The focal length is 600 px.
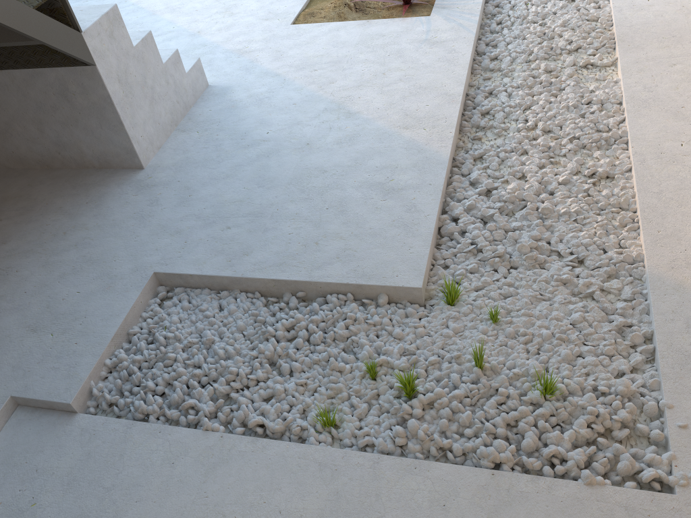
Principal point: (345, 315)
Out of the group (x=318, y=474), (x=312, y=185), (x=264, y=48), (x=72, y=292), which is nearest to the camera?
(x=318, y=474)

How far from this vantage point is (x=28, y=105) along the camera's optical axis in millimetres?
3114

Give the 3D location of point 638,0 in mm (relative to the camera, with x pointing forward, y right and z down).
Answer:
(3869, 1904, -2046)

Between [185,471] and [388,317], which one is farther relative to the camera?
[388,317]

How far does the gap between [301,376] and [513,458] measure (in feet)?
2.66

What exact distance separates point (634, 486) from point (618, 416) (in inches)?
9.5

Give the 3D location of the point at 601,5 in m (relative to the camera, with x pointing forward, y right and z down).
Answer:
(3.98, 1.71, -2.07)

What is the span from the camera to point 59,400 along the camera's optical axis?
2.21m

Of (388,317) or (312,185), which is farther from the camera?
(312,185)

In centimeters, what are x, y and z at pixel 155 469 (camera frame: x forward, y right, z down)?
(201, -64, 52)

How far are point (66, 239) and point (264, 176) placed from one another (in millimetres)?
1018

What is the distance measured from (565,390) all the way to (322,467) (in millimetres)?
837

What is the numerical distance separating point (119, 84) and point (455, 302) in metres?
2.04

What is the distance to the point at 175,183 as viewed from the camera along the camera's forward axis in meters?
3.11

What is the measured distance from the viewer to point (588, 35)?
147 inches

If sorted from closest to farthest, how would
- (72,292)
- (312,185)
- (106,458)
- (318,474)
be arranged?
(318,474) < (106,458) < (72,292) < (312,185)

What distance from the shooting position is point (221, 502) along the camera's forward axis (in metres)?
1.89

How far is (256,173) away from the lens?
10.0 ft

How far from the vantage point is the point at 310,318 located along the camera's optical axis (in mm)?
2359

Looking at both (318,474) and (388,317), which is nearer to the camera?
(318,474)

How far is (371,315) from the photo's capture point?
7.70ft

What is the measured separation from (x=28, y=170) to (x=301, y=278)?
204 centimetres

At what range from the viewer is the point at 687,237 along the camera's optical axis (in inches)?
93.1
